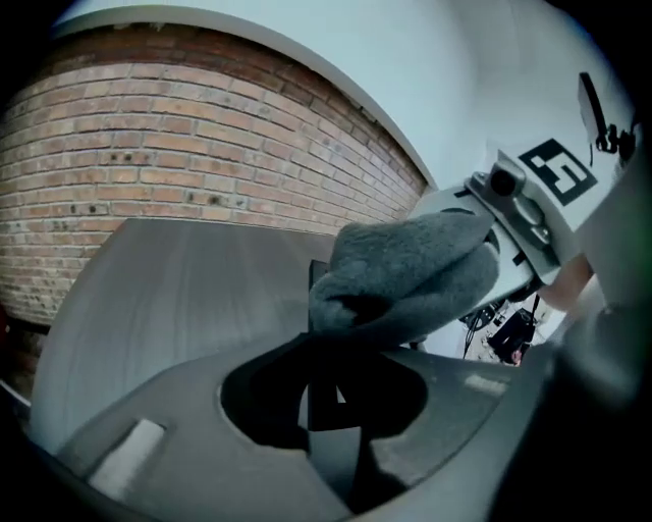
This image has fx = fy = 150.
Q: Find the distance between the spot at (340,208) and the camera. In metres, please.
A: Depth: 0.854 metres.
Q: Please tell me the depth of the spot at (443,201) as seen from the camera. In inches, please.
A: The depth is 43.6 inches.
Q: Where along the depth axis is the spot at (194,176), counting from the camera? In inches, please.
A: It's 16.0 inches away.
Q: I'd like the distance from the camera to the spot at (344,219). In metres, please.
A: It's about 0.921 metres away.
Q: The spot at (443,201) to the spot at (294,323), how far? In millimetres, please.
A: It comes to 1521 millimetres.
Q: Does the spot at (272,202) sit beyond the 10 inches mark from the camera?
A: yep
